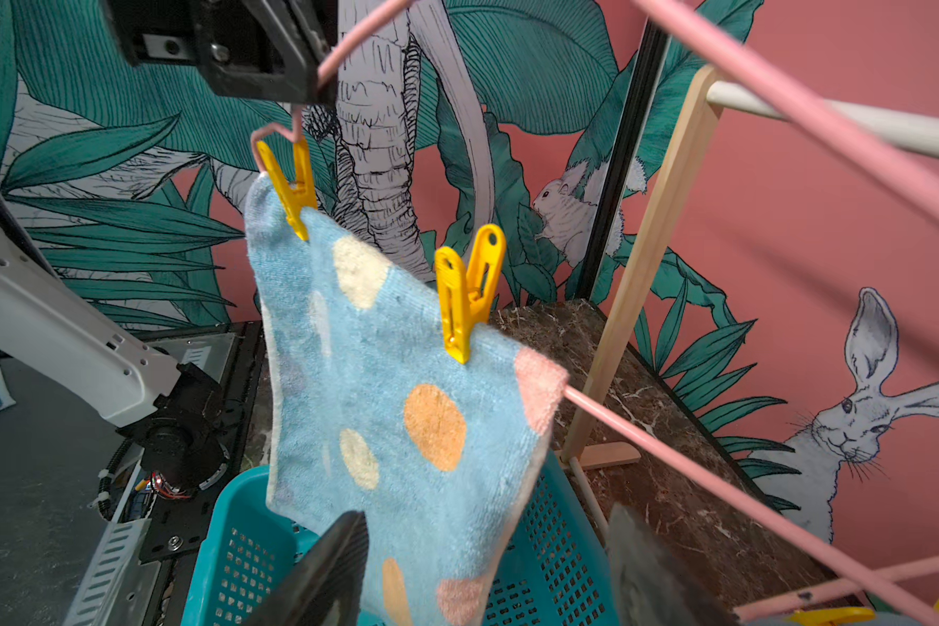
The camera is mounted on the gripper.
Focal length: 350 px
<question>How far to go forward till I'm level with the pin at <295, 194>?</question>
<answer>Still 16 cm.</answer>
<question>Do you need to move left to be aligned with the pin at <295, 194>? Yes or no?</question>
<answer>yes</answer>
